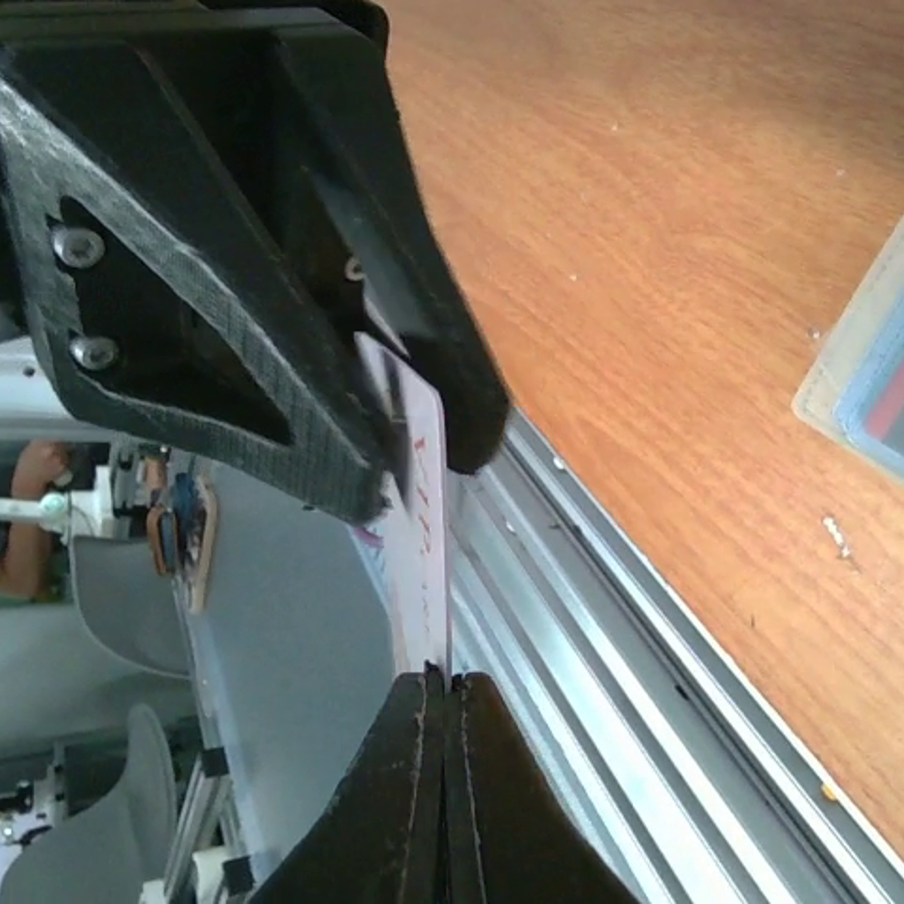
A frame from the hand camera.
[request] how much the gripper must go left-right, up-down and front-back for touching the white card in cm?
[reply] 0.6 to the left, then 1.2 up, then 1.9 forward
